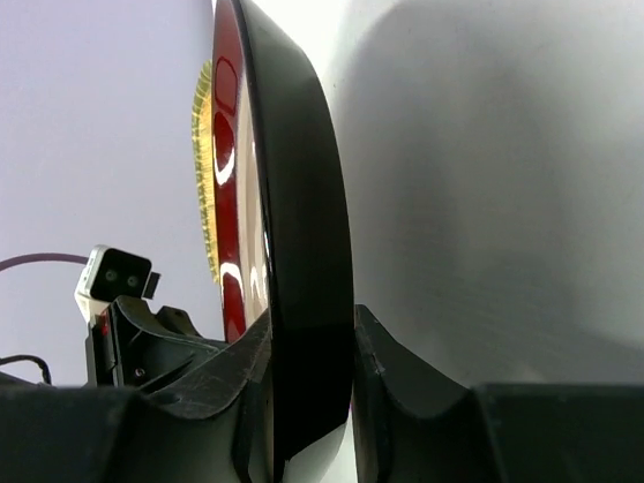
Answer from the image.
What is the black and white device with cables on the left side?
It looks like part of another robot arm or gripper.
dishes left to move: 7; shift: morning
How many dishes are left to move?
7 dishes
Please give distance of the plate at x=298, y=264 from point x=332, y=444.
~5.0 cm
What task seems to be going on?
The gripper seems to be holding a dish on its edge, perhaps to move it or put it away.
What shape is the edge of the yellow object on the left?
Its edge is curved, with small ridges or scallops along it.
